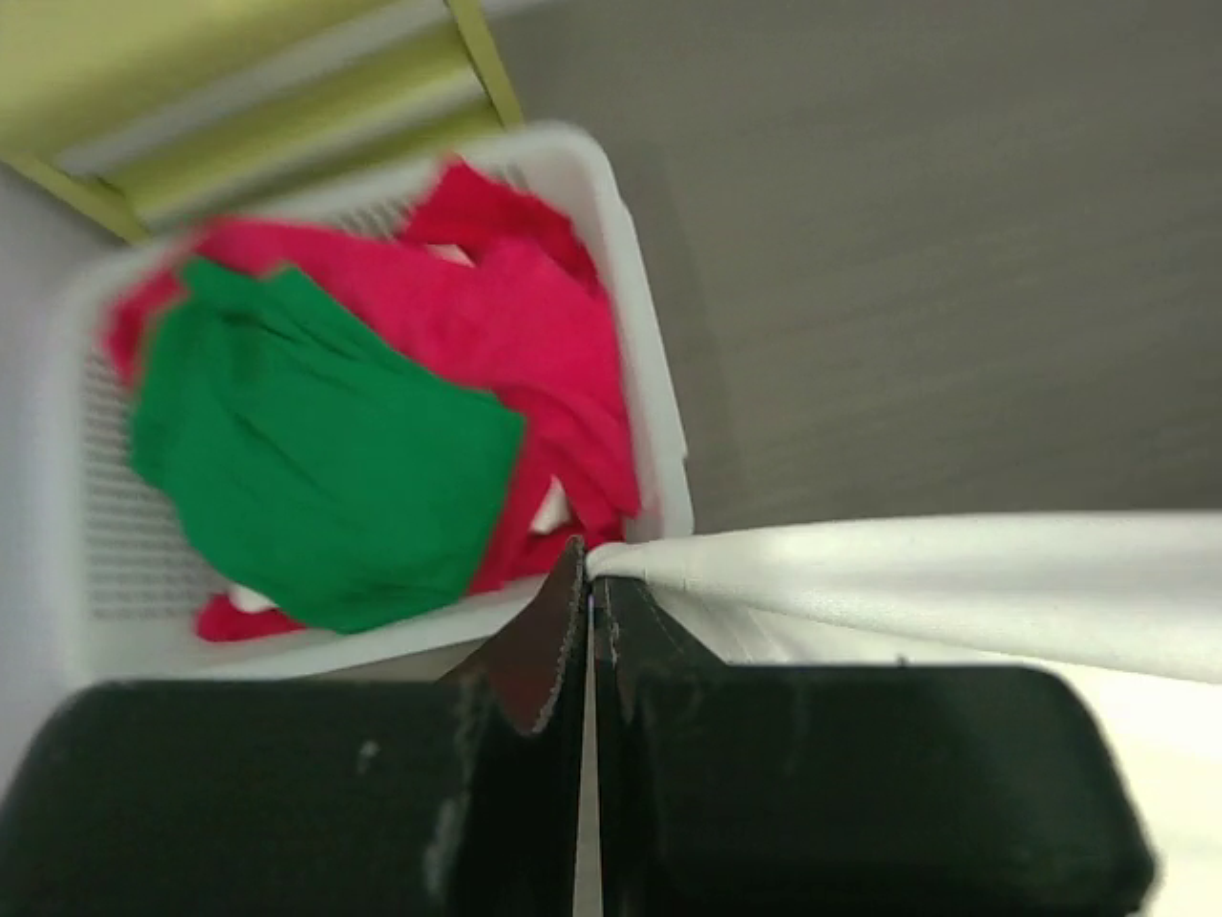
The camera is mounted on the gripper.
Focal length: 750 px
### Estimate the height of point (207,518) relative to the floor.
7.4 cm

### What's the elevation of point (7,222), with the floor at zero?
13.2 cm

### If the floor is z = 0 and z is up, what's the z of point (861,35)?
0.0 cm

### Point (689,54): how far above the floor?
0.0 cm

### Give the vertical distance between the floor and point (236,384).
12.1 cm

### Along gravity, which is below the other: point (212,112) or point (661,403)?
Point (661,403)

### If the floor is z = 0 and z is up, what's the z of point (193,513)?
7.6 cm

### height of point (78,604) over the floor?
9.7 cm

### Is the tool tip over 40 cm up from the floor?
No

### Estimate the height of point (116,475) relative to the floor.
7.5 cm

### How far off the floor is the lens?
45.8 cm

